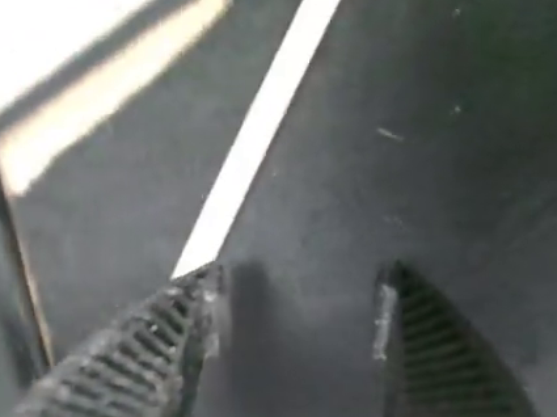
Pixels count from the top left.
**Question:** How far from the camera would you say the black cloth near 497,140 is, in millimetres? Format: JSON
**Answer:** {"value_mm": 134}

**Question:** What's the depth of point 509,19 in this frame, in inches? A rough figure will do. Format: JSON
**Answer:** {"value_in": 5}

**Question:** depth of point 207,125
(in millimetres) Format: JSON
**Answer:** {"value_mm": 146}

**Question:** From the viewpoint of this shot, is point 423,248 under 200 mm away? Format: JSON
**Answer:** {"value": true}

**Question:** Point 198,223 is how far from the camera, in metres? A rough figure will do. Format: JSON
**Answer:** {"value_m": 0.16}

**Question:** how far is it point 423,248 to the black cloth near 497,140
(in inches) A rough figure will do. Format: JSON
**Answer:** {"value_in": 1}

